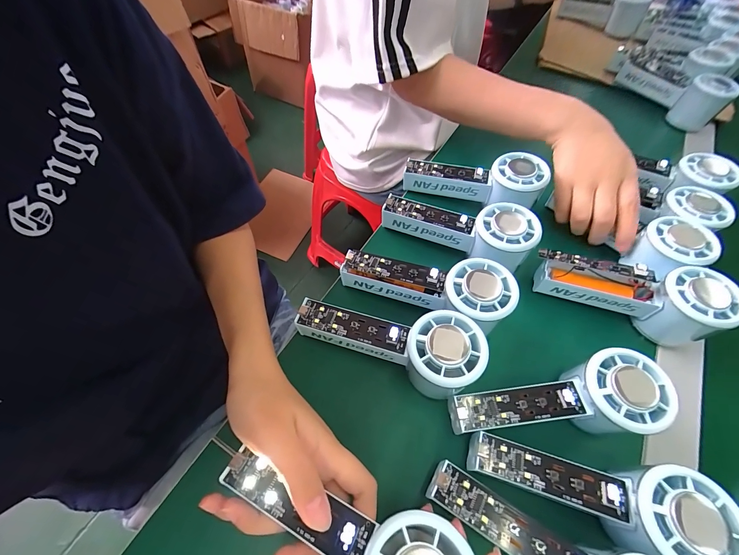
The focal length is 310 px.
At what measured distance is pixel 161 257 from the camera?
0.813 ft

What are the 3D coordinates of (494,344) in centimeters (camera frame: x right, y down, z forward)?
(12.0, 6.4, 30.0)

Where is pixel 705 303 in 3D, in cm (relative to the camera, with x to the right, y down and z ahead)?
(28.0, 2.1, 26.1)

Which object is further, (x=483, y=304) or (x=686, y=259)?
(x=686, y=259)

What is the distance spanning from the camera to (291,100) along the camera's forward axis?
1.52m

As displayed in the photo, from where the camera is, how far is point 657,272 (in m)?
0.29

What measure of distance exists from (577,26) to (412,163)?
24.68 inches

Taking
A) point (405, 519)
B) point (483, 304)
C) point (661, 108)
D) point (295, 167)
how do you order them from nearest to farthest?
point (405, 519)
point (483, 304)
point (661, 108)
point (295, 167)

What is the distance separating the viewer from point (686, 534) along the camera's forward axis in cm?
18.0

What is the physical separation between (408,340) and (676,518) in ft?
0.61

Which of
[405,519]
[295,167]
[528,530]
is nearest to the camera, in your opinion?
[405,519]

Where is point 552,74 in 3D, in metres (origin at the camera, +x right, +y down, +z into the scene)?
(0.336, -0.372, 0.574)

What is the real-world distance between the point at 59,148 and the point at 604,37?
3.037ft

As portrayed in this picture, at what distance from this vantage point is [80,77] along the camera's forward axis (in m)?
0.16

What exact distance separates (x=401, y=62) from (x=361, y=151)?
22.8 centimetres

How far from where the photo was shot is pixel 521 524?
0.626ft

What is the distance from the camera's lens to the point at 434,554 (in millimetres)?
152

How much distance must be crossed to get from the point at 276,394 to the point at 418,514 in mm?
109

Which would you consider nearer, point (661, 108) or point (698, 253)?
point (698, 253)

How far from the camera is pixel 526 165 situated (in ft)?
1.07

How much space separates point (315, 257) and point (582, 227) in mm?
930

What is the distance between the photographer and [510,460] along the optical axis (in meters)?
0.22

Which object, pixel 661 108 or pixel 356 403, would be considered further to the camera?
pixel 661 108
